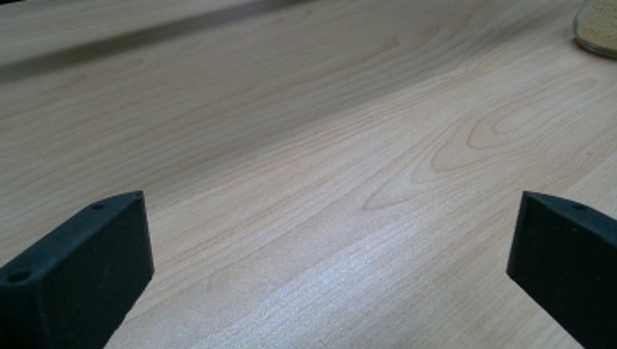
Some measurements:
Input: Which is the far one, point (304,179) or point (219,235)?
Output: Point (304,179).
Input: Say whether point (326,234) is located less than 0.2 m from the camera that shot this.
Output: Yes.
Input: Give the depth of point (121,65) relative to the camera. (in m) A rough figure will do.
Output: 0.20 m.
Input: Give the depth of point (544,4) relative to the camera. (in m) A rough figure will do.
Output: 0.28 m.
Input: From this vantage point, how far off is point (12,206) (m)? A rough figure will do.
Output: 0.11 m.
Input: What's the camera depth reading for point (466,254) (m)? A rough figure will do.
Output: 0.10 m.
